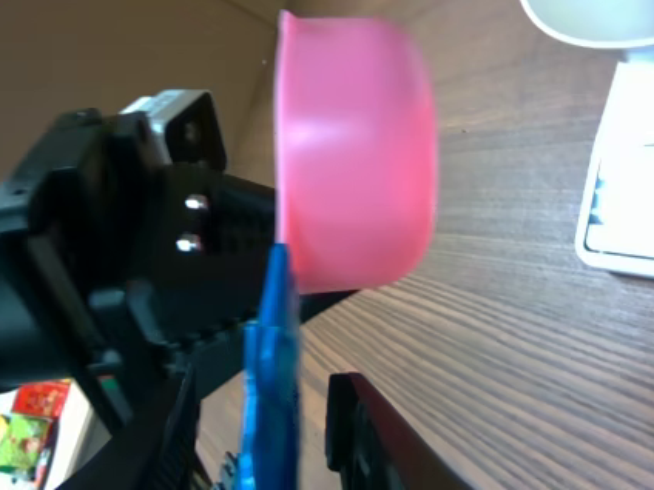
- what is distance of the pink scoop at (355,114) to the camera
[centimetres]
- ~10.7 cm
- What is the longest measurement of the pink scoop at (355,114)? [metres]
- ~0.066 m
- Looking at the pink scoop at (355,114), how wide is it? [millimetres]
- ~36 mm
